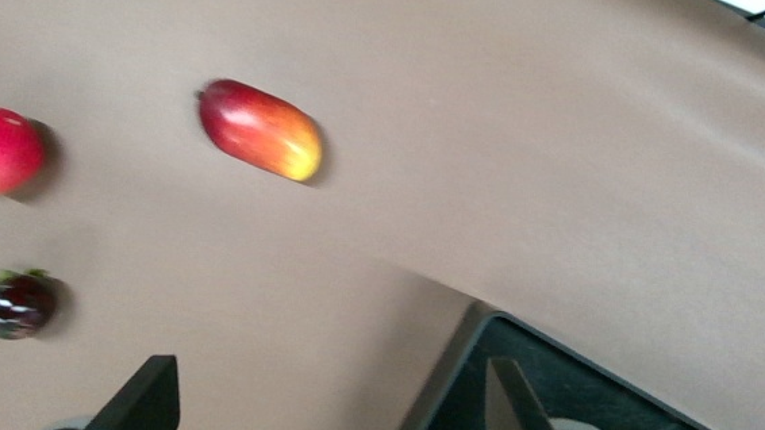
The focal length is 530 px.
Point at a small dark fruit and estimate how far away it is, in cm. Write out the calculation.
Position in the image: (18, 304)
Endpoints: (18, 275), (18, 338)
Apparent size = 338 − 275 = 63 px
True size ≈ 5.6 cm
Distance = focal length × true size / apparent size = 530 × 5.6 / 63 = 47.1 cm
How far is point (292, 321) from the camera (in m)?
0.492
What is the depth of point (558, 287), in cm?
47.8
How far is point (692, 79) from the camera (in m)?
0.473
